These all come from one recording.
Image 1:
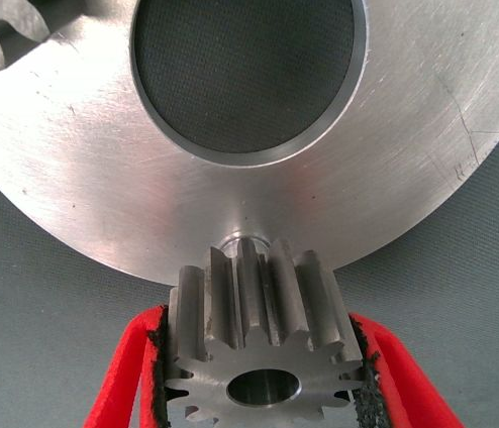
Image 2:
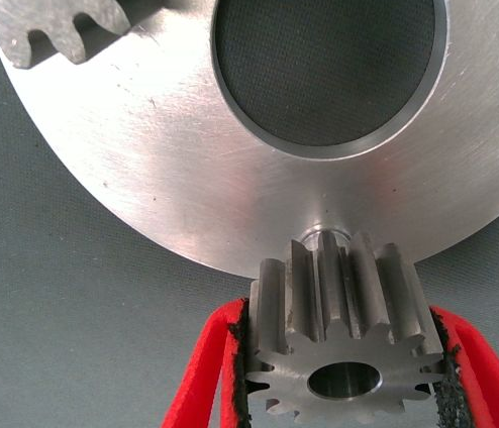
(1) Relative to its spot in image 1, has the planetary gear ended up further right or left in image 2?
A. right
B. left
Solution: A.
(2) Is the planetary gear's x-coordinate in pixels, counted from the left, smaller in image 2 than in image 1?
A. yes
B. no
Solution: B.
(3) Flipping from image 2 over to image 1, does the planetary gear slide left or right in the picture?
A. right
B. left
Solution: B.
